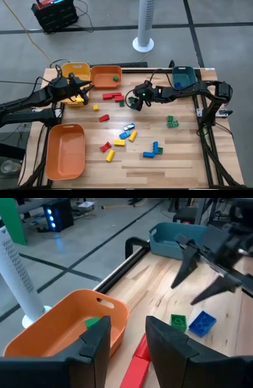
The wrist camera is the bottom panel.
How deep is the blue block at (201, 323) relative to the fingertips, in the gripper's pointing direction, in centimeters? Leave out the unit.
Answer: 22.3
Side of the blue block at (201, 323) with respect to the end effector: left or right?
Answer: right
